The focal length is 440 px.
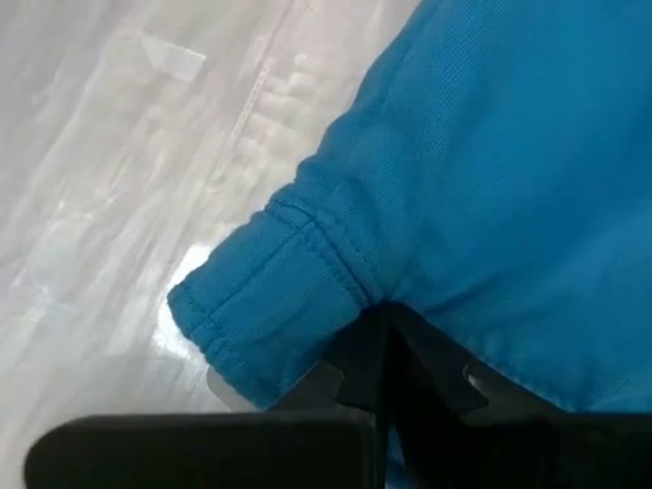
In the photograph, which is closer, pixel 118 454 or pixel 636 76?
pixel 118 454

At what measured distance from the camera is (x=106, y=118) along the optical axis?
0.396ft

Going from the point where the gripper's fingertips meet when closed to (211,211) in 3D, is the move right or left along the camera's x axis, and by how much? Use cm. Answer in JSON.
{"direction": "left", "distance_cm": 4.5}

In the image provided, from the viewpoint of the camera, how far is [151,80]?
0.12 metres

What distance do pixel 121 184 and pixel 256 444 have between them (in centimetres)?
10.2

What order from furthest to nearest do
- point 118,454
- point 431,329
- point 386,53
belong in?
point 386,53 → point 431,329 → point 118,454

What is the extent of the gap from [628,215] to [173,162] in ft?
0.43

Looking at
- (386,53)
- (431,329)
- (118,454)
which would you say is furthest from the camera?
(386,53)

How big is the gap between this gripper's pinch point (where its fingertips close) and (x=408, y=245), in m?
0.02

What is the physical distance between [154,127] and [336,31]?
6.0 cm

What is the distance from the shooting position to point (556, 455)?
0.115 ft

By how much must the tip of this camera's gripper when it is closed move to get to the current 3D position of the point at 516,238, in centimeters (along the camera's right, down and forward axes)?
(3.8, -2.2, 0.9)

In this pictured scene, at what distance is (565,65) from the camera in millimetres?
124

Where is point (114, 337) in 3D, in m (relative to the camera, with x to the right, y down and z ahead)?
(-0.054, 0.024, 0.114)

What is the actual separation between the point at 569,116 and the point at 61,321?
14.9cm

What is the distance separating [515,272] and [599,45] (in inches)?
2.89

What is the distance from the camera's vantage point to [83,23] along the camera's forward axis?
0.12 metres

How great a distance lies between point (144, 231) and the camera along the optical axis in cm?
11.8

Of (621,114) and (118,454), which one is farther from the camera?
(621,114)

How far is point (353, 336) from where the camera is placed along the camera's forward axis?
85mm

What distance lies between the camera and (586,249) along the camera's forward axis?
121 millimetres

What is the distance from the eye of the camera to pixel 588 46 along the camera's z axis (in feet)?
0.41

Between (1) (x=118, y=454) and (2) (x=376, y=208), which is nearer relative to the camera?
(1) (x=118, y=454)

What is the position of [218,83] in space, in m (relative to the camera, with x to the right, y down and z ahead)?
(-0.030, -0.045, 0.125)

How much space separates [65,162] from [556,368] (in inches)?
5.62

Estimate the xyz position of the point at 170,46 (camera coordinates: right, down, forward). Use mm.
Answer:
(-44, -56, 125)
